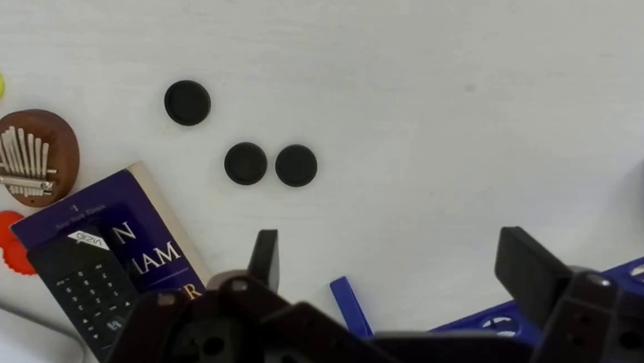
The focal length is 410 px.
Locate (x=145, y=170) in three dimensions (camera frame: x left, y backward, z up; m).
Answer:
(0.133, -0.305, 0.009)

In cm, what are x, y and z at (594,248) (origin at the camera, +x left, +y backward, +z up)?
(-22.1, -33.6, -5.4)

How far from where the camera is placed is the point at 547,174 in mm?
318

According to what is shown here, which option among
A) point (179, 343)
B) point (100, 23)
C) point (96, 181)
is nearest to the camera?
point (179, 343)

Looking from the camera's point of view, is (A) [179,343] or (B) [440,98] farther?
(B) [440,98]

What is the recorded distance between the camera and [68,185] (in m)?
0.300

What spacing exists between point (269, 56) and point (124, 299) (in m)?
0.197

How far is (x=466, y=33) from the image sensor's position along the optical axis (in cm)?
29.0

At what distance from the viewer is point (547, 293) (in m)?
0.128

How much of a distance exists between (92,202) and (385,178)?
0.213 m

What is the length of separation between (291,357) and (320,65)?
23.9 centimetres

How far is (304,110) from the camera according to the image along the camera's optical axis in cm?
30.1

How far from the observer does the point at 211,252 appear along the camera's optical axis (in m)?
0.330

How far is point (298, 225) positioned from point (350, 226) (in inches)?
1.63

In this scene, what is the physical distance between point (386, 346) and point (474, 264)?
27.5cm

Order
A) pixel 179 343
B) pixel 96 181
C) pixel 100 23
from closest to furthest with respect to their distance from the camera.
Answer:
pixel 179 343, pixel 100 23, pixel 96 181

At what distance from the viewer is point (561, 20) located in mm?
289

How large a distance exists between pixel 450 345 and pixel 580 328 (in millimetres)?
28

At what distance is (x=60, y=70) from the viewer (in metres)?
0.288

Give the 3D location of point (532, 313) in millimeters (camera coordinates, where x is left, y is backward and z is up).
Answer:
(-69, -135, -43)

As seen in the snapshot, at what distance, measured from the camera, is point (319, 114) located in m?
0.303

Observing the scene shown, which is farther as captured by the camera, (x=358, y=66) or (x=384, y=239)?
(x=384, y=239)
